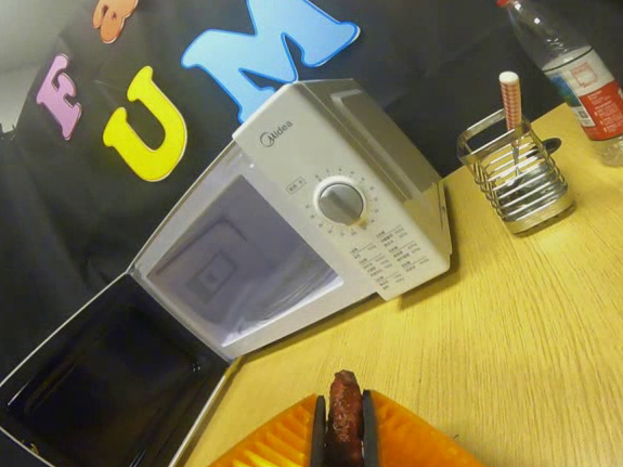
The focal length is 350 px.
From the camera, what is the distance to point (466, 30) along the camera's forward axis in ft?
1.74

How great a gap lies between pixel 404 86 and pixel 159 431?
76.9cm

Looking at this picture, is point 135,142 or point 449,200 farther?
point 135,142

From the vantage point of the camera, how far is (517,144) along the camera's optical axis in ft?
0.84

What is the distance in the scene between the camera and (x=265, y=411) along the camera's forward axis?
0.33 metres

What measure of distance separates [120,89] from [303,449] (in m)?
1.10

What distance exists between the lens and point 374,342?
30.9cm

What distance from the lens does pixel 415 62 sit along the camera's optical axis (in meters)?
0.60

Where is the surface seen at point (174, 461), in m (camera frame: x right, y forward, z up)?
(-0.177, 0.324, -0.311)

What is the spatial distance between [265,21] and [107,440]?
899mm

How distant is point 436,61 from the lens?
0.58 m

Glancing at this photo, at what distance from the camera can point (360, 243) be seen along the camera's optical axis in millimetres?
317

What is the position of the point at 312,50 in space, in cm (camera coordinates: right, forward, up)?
(-0.7, 65.5, 44.2)

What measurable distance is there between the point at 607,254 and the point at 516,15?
249 mm

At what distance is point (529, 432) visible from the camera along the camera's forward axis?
12.9cm

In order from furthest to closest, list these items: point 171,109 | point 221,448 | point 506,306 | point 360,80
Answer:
point 171,109
point 360,80
point 221,448
point 506,306

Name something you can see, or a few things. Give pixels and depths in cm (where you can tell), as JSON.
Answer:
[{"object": "wire holder", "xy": [520, 177]}, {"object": "white microwave", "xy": [334, 189], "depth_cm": 29.6}, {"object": "plastic bottle", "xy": [581, 80], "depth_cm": 21.4}]

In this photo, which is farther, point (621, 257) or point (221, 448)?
point (221, 448)
